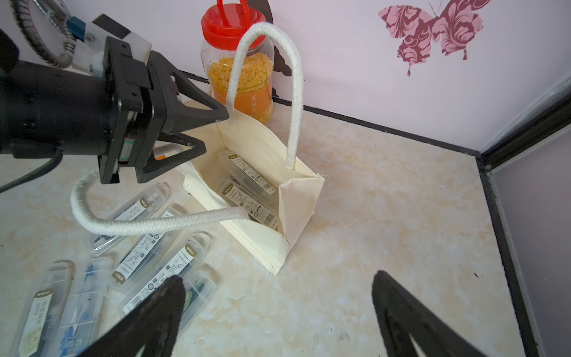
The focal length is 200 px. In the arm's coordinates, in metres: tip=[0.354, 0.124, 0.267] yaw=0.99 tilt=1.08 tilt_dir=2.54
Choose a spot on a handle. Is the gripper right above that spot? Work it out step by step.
Handle: at (260, 29)
Going straight down, the gripper lands at: (272, 312)
Gap right in the image ~ -0.021 m
Gap up in the image ~ 0.203 m
Image right, in the arm's axes = (cos(yaw), sin(yaw)) = (cos(0.99), sin(0.99)) = (0.549, 0.836)
Image up, in the arm's axes = (-sin(yaw), cos(yaw)) = (-0.836, 0.549)
Move = gap right * image right + gap up * image up = -0.021 * (0.549, 0.836) + 0.203 * (-0.836, 0.549) = (-0.181, 0.094) m
Goal = tip + move = (0.354, 0.124) + (-0.181, 0.094) = (0.173, 0.218) m
Distance to move = sqrt((-0.181)**2 + 0.094**2) = 0.204 m
Lined up (within 0.02 m)? 0.204 >= 0.02, so no
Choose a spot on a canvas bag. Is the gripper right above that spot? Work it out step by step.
Canvas bag: at (304, 181)
Going straight down, the gripper lands at: (272, 312)
Gap right in the image ~ 0.036 m
Gap up in the image ~ 0.128 m
Image right, in the arm's axes = (cos(yaw), sin(yaw)) = (cos(0.99), sin(0.99)) = (0.549, 0.836)
Image up, in the arm's axes = (-sin(yaw), cos(yaw)) = (-0.836, 0.549)
Move = gap right * image right + gap up * image up = 0.036 * (0.549, 0.836) + 0.128 * (-0.836, 0.549) = (-0.087, 0.100) m
Goal = tip + move = (0.354, 0.124) + (-0.087, 0.100) = (0.267, 0.224) m
Distance to move = sqrt((-0.087)**2 + 0.100**2) = 0.133 m
Lined up (within 0.02 m)? 0.133 >= 0.02, so no
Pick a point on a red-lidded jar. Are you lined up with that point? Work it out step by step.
Red-lidded jar: at (229, 19)
Going straight down, the gripper lands at: (272, 312)
Gap right in the image ~ -0.084 m
Gap up in the image ~ 0.366 m
Image right, in the arm's axes = (cos(yaw), sin(yaw)) = (cos(0.99), sin(0.99)) = (0.549, 0.836)
Image up, in the arm's axes = (-sin(yaw), cos(yaw)) = (-0.836, 0.549)
Move = gap right * image right + gap up * image up = -0.084 * (0.549, 0.836) + 0.366 * (-0.836, 0.549) = (-0.352, 0.131) m
Goal = tip + move = (0.354, 0.124) + (-0.352, 0.131) = (0.002, 0.255) m
Distance to move = sqrt((-0.352)**2 + 0.131**2) = 0.376 m
Lined up (within 0.02 m)? 0.376 >= 0.02, so no
